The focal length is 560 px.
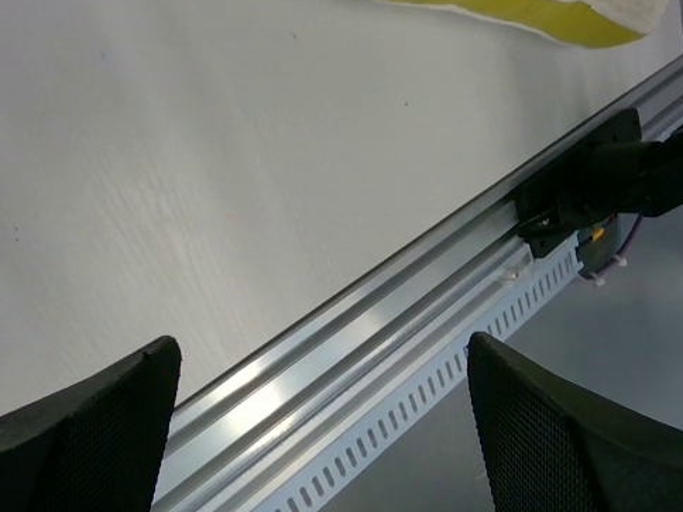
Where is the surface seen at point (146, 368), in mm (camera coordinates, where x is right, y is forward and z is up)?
(-43, 119, -25)

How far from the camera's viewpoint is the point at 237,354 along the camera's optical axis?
33.6 cm

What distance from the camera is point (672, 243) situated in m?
0.67

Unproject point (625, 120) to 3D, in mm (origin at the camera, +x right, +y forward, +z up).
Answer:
(280, 556, 133)

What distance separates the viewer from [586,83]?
527mm

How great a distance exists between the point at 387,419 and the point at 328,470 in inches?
2.37

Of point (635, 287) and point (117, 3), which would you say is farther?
point (635, 287)

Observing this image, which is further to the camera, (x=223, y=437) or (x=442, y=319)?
(x=442, y=319)

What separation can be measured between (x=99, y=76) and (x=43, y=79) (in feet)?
0.09

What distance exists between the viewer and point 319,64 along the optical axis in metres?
0.35

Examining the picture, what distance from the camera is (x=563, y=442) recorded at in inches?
3.46

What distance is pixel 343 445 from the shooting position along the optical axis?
1.285ft

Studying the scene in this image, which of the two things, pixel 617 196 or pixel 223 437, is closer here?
pixel 223 437

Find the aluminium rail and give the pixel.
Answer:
[330, 360]

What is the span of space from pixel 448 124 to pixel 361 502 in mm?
292

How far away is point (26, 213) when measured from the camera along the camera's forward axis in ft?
0.85

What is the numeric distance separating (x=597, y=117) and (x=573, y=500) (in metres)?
0.54

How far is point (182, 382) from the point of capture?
31.5 cm
